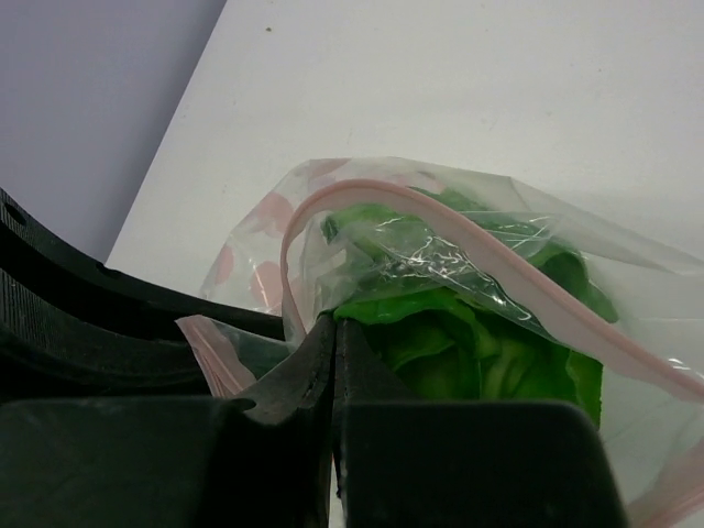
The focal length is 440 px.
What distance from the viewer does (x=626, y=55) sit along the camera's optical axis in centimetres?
28.0

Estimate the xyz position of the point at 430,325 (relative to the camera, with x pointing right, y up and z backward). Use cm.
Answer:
(2.7, -2.0, -15.2)

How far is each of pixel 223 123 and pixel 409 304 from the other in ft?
1.59

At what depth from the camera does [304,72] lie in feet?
1.60

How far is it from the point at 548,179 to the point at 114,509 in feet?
0.98

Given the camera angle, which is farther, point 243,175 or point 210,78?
point 210,78

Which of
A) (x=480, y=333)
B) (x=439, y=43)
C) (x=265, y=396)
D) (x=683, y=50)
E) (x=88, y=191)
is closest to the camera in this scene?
(x=265, y=396)

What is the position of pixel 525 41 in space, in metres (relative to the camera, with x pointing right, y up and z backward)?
(0.131, 0.173, -0.330)

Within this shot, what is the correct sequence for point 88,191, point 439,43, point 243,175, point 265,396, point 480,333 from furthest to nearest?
point 88,191 > point 243,175 > point 439,43 > point 480,333 > point 265,396

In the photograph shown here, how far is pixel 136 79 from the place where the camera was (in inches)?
24.84

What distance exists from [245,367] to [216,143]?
0.46m

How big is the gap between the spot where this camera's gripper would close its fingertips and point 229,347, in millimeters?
40

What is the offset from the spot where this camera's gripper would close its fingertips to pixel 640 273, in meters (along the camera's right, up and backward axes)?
(0.161, 0.016, -0.085)

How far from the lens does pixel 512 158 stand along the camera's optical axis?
303mm

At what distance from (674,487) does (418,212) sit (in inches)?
6.68

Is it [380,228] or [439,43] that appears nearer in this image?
[380,228]

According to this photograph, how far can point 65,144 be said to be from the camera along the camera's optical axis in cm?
58.0

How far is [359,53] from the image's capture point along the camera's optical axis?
0.44 meters

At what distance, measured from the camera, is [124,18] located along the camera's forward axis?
60.4cm

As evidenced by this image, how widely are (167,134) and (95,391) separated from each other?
614mm

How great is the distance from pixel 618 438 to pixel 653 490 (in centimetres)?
2.4

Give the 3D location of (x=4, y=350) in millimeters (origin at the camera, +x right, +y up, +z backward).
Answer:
(-69, -16, -85)

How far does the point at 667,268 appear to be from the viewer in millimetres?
228

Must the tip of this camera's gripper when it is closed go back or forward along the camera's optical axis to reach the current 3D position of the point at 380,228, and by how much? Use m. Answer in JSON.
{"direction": "forward", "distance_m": 0.030}

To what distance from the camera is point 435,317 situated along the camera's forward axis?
15.2cm

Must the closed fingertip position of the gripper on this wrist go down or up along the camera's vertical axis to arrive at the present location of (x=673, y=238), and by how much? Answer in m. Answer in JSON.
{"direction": "up", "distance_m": 0.035}

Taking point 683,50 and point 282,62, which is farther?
point 282,62
